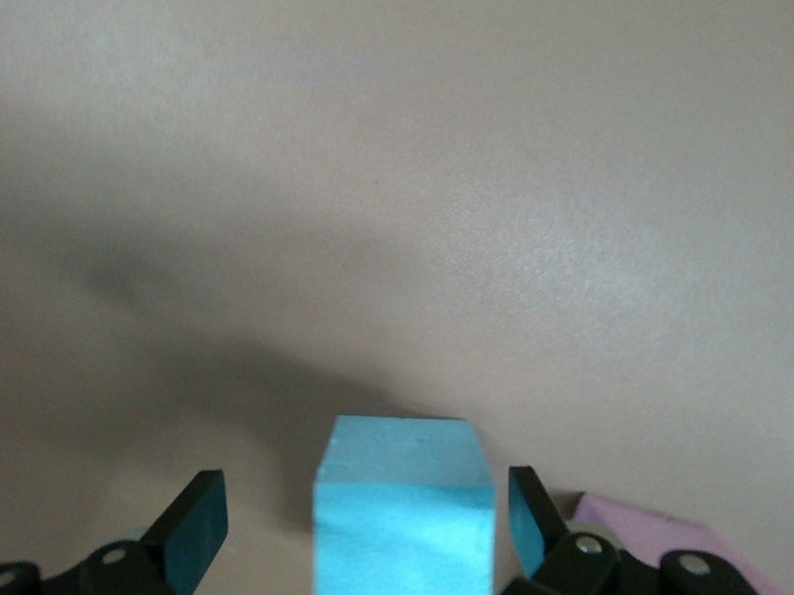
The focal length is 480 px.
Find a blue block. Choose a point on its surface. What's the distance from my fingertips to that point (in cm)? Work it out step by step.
Where the fingertips would meet: pixel (368, 474), depth ~ 16.4 cm
Blue block: pixel (403, 486), depth ~ 15.8 cm
Forward = object depth - fingertip depth = 15.8 - 16.4 = -0.6 cm
Right of the fingertips ~ 1.2 cm
Down from the fingertips ~ 0.2 cm
Straight-line distance = sqrt(forward**2 + right**2 + down**2) = sqrt((-0.6)**2 + 1.2**2 + 0.2**2) = 1.4 cm
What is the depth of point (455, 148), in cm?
20.1
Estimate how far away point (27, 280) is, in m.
0.20
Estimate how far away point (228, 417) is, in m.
0.21
